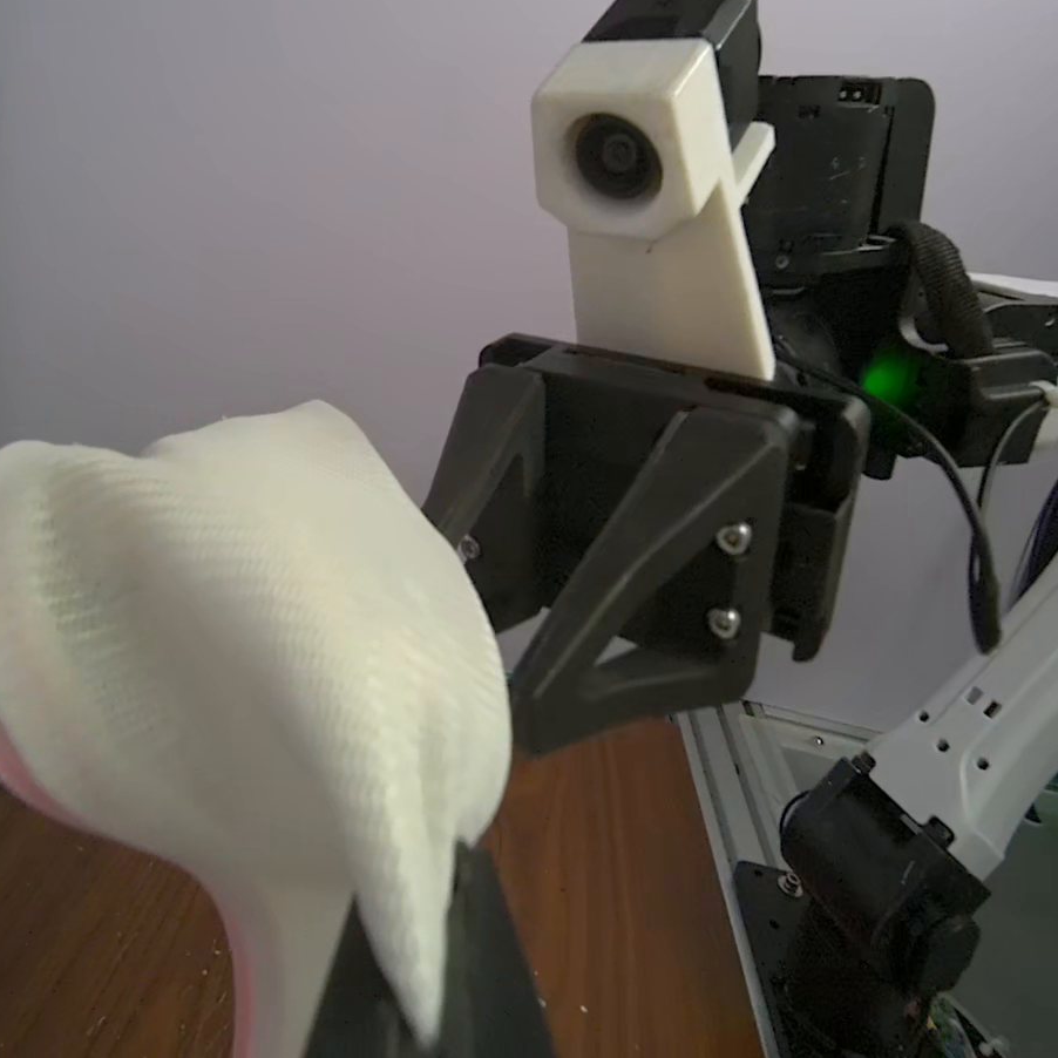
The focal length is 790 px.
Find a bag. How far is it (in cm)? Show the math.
Pixel: (223, 630)
Edges: (54, 445), (445, 948)
Apparent span = sqrt((445 - 54)^2 + (948 - 445)^2) = 637 px
True span ≈ 6.8 cm
Depth = focal length * true span / apparent span = 790 * 6.8 / 637 = 8.4 cm
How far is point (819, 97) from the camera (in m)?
0.23
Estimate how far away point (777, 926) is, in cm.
50.6
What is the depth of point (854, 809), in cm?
42.7
